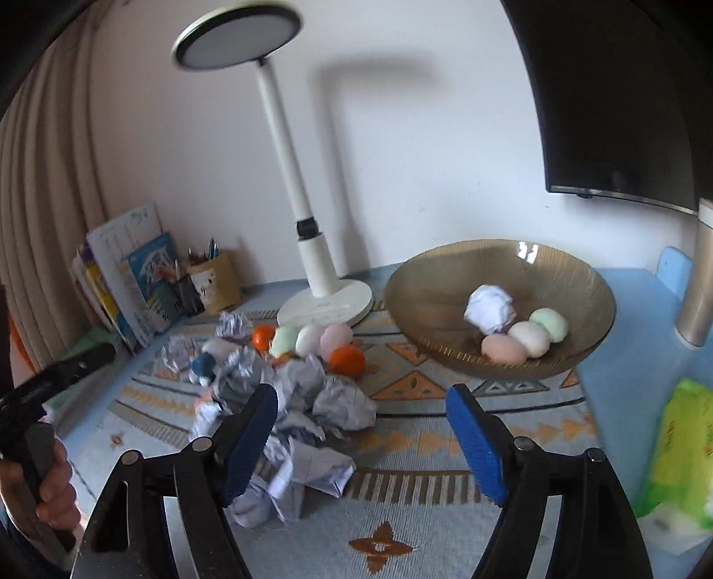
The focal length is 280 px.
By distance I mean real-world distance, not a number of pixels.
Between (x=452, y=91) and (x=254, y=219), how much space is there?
42.8cm

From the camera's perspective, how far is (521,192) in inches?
13.04

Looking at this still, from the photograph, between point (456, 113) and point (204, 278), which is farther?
point (204, 278)

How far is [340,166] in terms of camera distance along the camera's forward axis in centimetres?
40.0

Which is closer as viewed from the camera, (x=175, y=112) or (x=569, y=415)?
(x=569, y=415)

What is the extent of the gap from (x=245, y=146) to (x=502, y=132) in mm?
437

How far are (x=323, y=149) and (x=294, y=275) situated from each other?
0.845ft

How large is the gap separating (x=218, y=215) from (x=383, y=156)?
37.2 centimetres

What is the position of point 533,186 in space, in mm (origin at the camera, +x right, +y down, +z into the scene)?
(266, -181, 318)

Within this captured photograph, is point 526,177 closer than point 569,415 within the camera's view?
No

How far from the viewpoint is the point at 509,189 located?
0.336 meters

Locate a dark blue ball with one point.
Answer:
(204,364)

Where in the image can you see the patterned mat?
(401, 450)

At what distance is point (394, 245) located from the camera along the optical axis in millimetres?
453

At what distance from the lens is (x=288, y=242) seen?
51.0 centimetres

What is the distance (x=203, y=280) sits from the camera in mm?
501

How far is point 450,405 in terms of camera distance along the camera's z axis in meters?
0.105

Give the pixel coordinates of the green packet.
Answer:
[682,450]

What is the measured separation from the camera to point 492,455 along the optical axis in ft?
0.216

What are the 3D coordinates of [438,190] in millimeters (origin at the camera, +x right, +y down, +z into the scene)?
(127, -178, 378)
